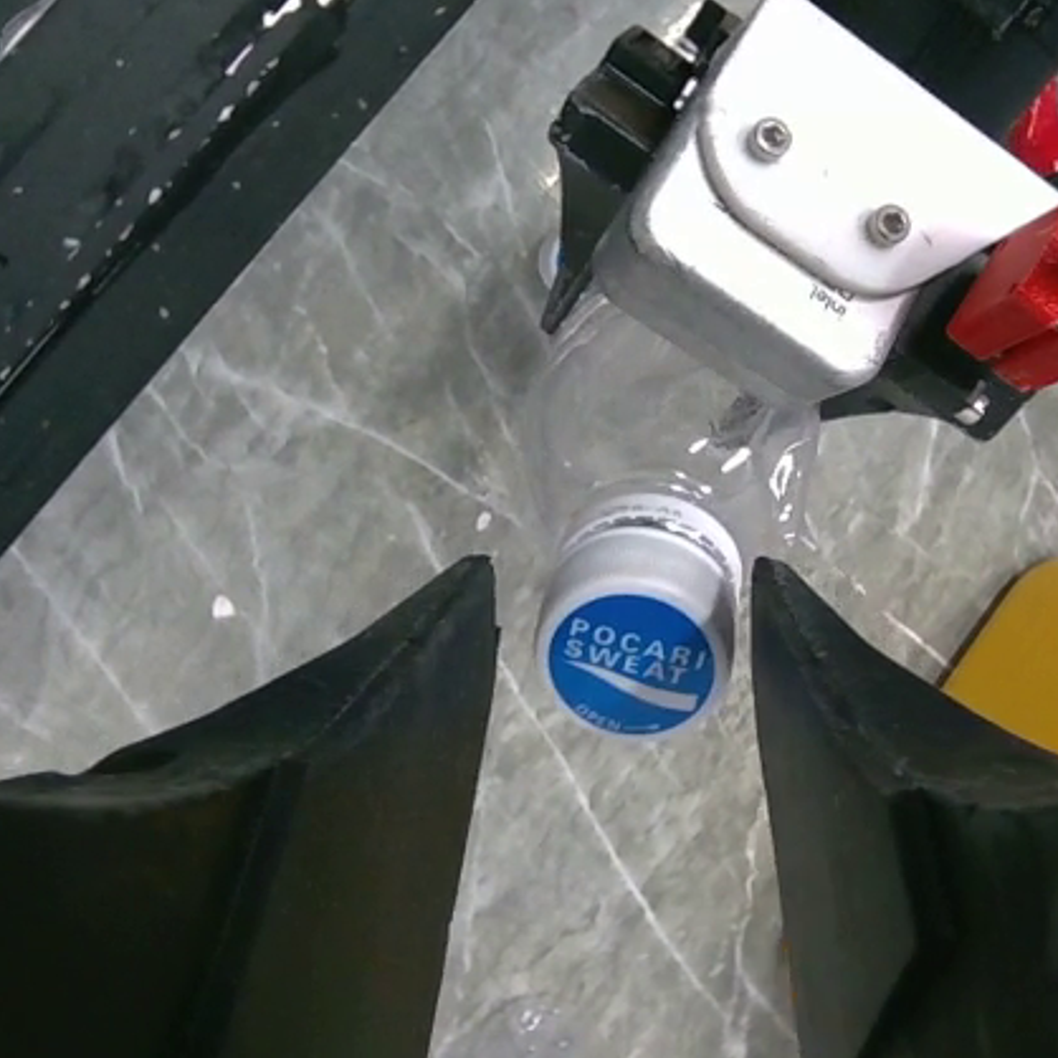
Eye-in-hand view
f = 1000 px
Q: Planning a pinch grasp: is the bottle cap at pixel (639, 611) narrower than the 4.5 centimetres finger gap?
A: Yes.
